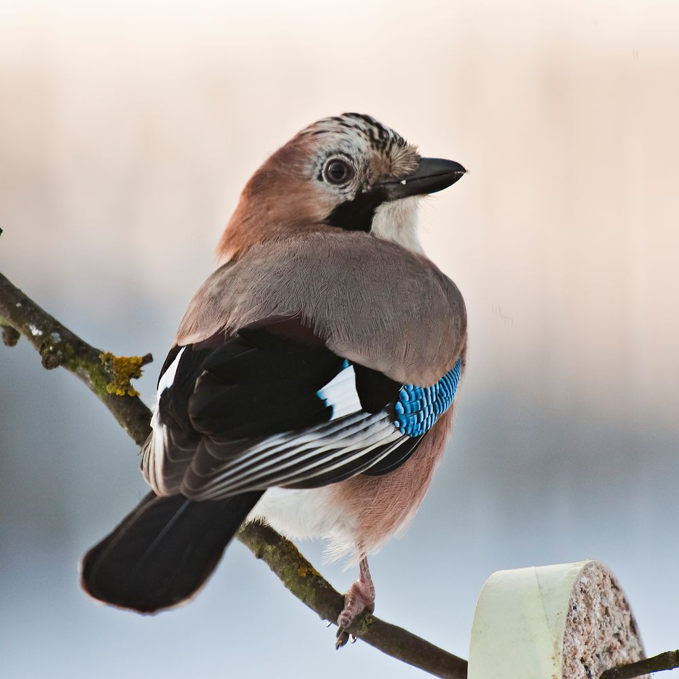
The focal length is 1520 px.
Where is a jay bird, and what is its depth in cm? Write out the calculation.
Pixel: (301, 373)
Edge pixels: (171, 606), (403, 141)
Apparent size = √((403 − 171)² + (606 − 141)²) = 520 px
Real size ≈ 21.5 cm
Depth = focal length × real size ÷ apparent size = 1520 × 21.5 ÷ 520 = 62.8 cm
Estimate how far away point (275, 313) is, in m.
0.620
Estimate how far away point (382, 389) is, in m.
0.621
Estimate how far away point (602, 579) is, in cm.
58.9
